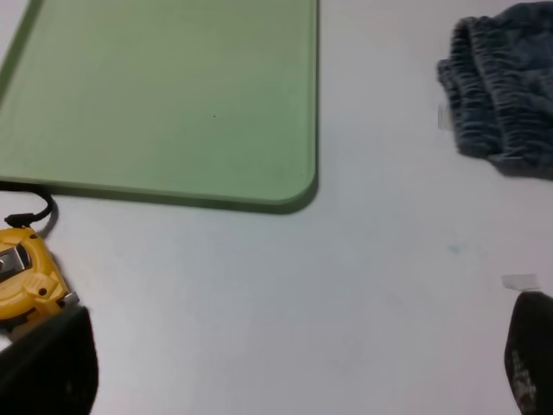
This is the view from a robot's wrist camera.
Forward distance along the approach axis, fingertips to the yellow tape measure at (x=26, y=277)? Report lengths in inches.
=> About 7.6 in.
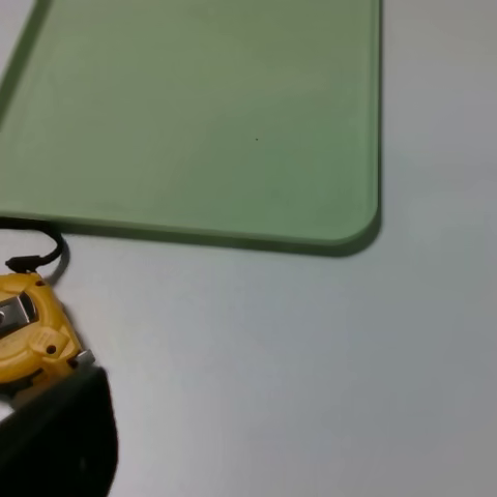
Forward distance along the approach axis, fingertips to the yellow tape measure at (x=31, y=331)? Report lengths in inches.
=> About 7.6 in.
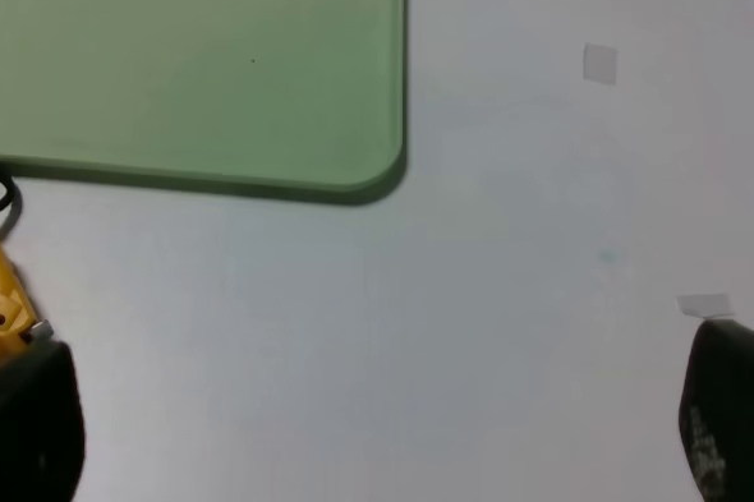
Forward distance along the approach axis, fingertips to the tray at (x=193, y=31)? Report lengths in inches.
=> About 14.3 in.
